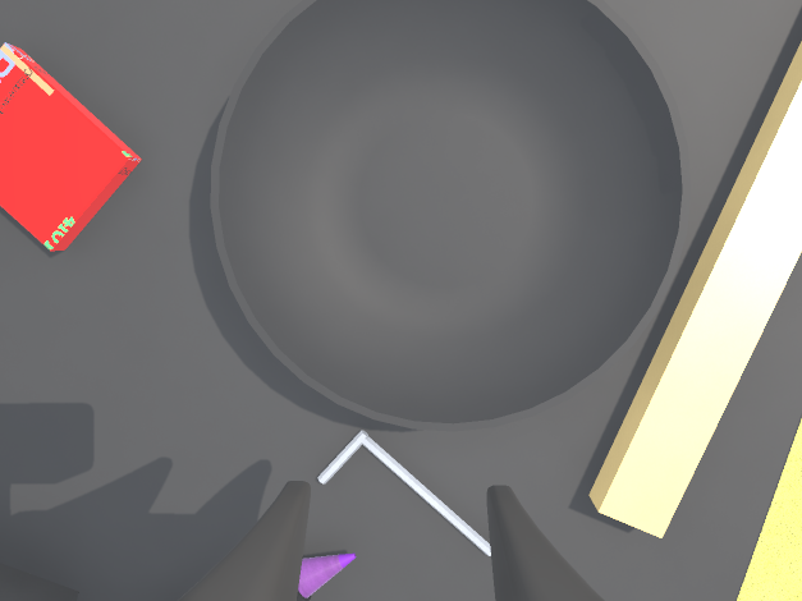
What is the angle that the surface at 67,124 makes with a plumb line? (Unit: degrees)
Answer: 90
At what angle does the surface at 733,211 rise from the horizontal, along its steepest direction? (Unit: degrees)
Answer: 89
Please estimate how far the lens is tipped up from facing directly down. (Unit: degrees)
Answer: 7
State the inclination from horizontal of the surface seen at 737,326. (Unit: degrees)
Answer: 0
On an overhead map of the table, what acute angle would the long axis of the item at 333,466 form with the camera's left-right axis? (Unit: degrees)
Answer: 42
